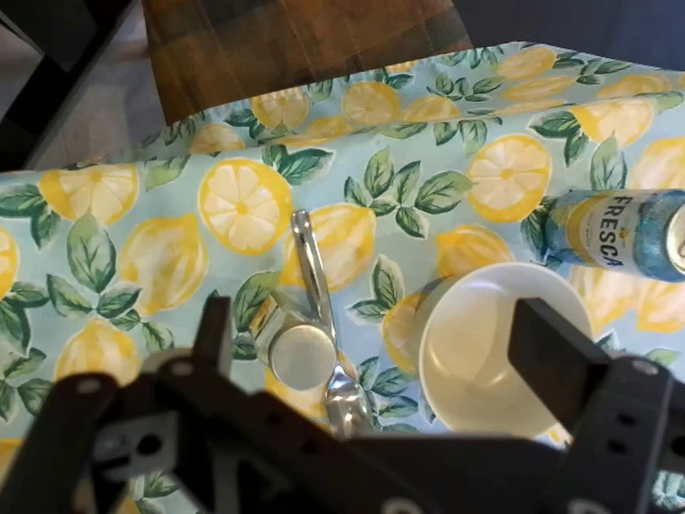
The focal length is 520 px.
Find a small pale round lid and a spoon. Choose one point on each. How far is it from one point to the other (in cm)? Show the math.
Small pale round lid: at (301, 350), depth ~ 33.4 cm
Spoon: at (349, 409), depth ~ 43.1 cm
Difference in the image plane ~ 7.9 cm
Depth difference = 43.1 - 33.4 = 9.7 cm
Straight-line distance = sqrt(difference in the image plane**2 + depth difference**2) = sqrt(7.9**2 + 9.7**2) = 12.5 cm
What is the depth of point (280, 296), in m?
0.43
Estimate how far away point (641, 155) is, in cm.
47.2
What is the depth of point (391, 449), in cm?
9.4
